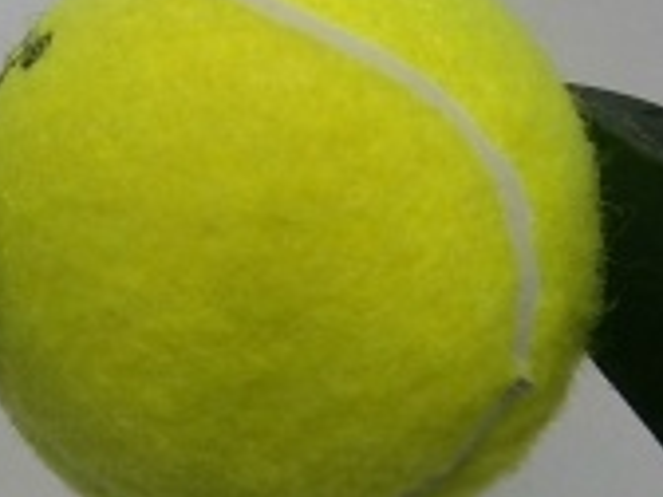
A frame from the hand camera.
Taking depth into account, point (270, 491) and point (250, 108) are 3.5 centimetres apart.
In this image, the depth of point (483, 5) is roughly 8.8 centimetres.
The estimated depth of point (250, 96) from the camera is 7.4 centimetres.
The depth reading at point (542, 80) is 8.9 centimetres.
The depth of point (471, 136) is 7.9 centimetres.
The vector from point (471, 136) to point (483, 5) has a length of 1.8 centimetres.
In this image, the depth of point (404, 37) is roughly 7.9 centimetres.
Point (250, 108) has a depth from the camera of 7.4 centimetres.
